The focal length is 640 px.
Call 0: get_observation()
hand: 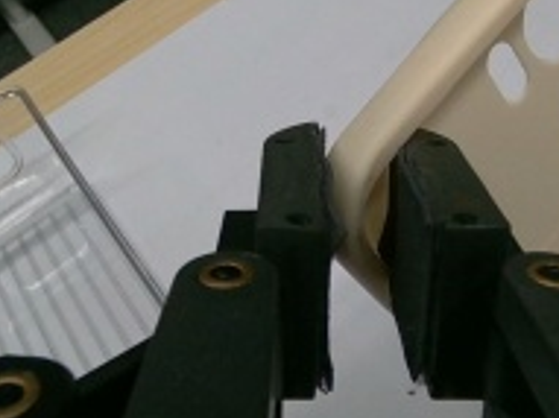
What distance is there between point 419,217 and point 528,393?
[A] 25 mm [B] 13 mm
A
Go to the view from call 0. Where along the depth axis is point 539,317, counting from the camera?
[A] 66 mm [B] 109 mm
A
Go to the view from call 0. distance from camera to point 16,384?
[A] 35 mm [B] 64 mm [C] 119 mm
B
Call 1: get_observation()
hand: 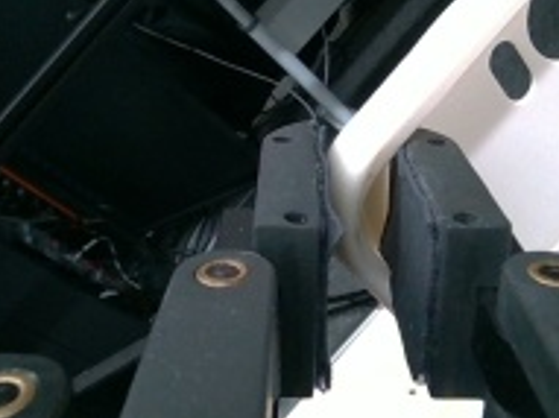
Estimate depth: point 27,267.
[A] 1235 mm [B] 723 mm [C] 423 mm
A
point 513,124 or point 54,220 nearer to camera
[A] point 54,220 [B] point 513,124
B
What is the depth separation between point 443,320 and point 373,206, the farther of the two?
23 mm
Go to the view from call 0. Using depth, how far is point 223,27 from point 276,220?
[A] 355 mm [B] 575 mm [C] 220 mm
A
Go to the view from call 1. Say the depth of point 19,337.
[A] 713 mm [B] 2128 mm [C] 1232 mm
C
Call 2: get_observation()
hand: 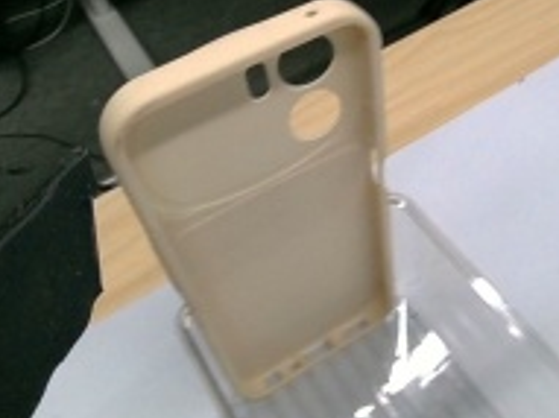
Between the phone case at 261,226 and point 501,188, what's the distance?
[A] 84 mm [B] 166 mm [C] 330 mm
B
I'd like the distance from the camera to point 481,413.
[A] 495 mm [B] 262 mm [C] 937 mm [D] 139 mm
B
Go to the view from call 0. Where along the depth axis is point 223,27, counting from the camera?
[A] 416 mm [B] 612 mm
A
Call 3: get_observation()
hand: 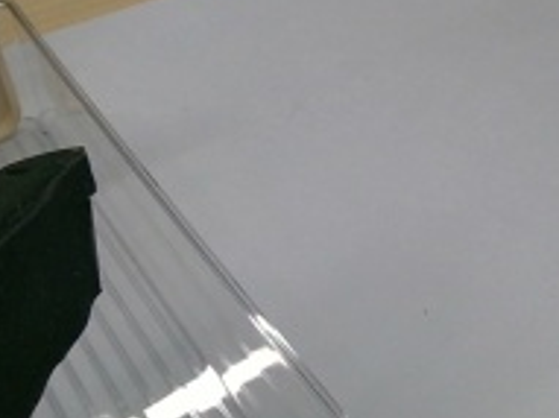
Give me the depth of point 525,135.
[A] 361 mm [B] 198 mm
A
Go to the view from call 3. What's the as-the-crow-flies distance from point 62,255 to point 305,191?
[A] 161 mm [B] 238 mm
B
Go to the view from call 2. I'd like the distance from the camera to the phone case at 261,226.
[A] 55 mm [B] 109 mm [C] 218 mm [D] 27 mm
C
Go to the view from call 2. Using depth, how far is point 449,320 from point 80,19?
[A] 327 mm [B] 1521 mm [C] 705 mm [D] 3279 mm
B
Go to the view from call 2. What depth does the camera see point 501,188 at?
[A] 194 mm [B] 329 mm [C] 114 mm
B
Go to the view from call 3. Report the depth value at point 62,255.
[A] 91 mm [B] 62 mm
A
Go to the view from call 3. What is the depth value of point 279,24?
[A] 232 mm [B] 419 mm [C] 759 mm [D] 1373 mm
B
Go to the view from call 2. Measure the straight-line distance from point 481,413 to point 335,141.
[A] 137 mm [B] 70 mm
A
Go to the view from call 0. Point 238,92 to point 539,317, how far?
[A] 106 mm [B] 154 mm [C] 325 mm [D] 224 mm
C
